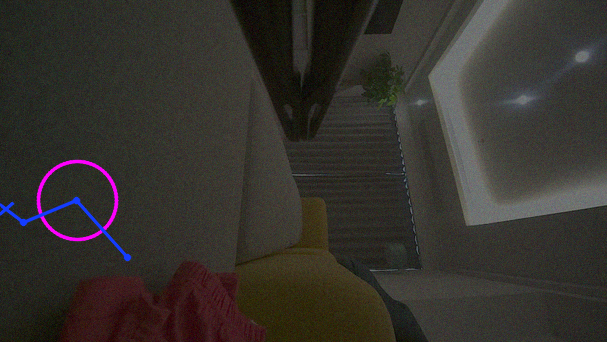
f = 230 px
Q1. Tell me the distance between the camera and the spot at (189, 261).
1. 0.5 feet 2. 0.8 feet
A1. 1

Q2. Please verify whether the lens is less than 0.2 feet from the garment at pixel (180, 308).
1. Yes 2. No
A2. 2

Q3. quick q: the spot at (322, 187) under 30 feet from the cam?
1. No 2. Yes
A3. 2

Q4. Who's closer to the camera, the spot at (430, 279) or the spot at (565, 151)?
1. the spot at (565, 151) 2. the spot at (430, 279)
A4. 1

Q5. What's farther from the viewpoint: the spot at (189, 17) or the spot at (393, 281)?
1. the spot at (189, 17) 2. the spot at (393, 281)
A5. 2

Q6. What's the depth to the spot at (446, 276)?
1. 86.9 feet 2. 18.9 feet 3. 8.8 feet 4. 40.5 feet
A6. 3

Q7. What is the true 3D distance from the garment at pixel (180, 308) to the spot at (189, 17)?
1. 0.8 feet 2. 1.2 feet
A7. 1

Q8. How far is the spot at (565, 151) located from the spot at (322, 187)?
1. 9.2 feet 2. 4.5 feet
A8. 1

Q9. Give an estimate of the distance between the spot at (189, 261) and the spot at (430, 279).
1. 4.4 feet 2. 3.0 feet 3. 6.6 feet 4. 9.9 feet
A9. 4

